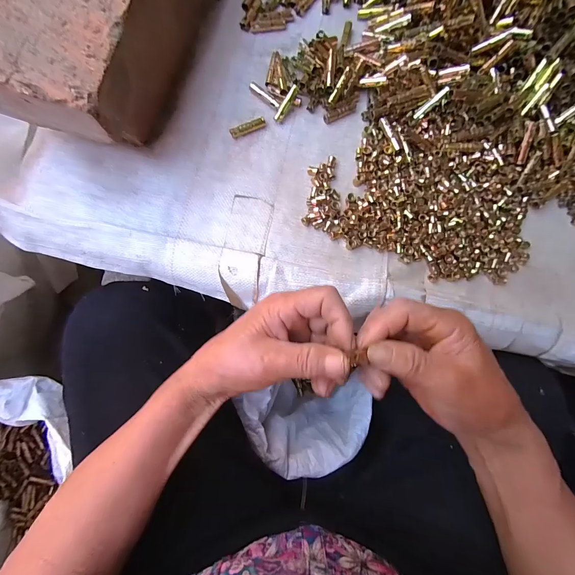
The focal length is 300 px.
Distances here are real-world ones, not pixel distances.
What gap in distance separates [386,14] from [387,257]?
0.281 m

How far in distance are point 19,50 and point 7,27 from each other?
0.067ft

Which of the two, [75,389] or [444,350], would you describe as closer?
[444,350]

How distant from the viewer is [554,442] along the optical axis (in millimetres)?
442

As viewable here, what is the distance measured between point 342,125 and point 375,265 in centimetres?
16.3

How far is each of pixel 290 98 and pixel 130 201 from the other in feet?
0.656

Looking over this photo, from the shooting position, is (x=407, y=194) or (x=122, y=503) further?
(x=407, y=194)

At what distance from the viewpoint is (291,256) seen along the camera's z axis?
308 millimetres

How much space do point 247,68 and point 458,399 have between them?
0.385 meters

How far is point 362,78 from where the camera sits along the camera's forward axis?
12.97 inches

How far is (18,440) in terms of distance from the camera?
56.0cm

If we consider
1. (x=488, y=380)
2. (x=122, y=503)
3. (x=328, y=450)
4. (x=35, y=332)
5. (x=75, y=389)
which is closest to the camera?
(x=488, y=380)

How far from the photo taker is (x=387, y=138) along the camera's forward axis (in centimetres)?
32.5

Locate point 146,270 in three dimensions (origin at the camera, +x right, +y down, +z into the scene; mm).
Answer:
(-145, -18, 307)

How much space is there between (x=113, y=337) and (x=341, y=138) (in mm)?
316

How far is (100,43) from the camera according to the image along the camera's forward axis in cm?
21.6

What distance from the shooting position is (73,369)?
296 millimetres

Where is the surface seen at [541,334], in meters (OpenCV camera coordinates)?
(0.264, 0.049, 0.310)

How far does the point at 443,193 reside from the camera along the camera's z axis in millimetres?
315

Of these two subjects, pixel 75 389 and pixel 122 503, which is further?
pixel 75 389

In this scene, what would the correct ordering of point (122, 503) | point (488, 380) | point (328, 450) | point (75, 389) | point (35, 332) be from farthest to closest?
point (35, 332) > point (328, 450) > point (75, 389) > point (122, 503) > point (488, 380)

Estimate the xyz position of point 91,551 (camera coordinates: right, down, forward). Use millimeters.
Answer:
(-140, 189, 213)

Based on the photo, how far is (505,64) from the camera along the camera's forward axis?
1.078 ft
